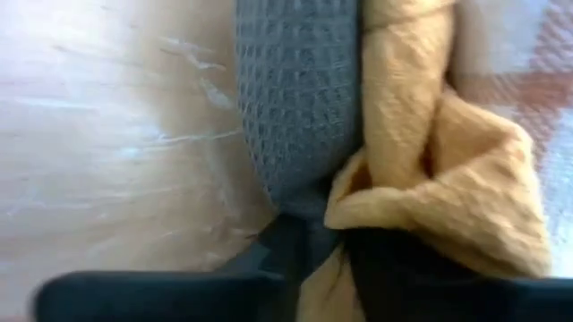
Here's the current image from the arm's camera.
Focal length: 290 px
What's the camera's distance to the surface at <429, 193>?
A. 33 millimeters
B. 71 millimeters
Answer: B
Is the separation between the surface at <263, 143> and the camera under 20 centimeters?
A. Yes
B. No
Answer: A
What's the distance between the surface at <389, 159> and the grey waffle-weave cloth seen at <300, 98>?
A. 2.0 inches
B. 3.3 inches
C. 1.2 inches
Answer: C
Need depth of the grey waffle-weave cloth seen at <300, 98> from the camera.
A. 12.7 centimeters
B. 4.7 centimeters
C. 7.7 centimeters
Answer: C
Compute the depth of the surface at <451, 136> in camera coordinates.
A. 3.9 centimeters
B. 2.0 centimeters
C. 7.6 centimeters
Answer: C
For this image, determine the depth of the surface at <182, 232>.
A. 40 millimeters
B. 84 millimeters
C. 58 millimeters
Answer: B
